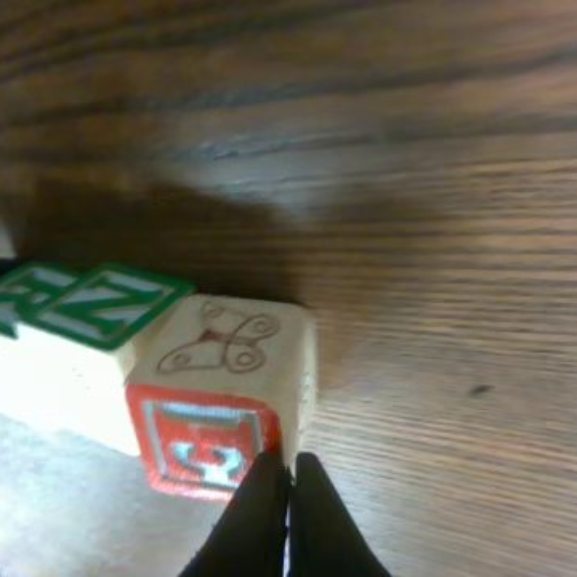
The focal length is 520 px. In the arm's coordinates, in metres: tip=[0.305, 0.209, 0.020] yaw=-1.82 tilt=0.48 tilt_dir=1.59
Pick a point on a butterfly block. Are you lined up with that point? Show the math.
Butterfly block: pixel (220, 383)
Where the gripper would land: (345, 378)
Offset right in the image ≈ -0.014 m
Offset up in the image ≈ 0.015 m
Image right, in the arm's axes = (cos(yaw), sin(yaw)) = (cos(-1.82), sin(-1.82)) = (-0.247, -0.969)
Image up, in the arm's axes = (-sin(yaw), cos(yaw)) = (0.969, -0.247)
Move = offset right * image right + offset up * image up = -0.014 * (-0.247, -0.969) + 0.015 * (0.969, -0.247) = (0.018, 0.010) m
New position = tip + move = (0.305, 0.209) + (0.018, 0.010) = (0.323, 0.219) m
Length of the move = sqrt(0.018^2 + 0.010^2) = 0.021 m
Lined up (within 0.02 m)? 0.021 >= 0.02, so no
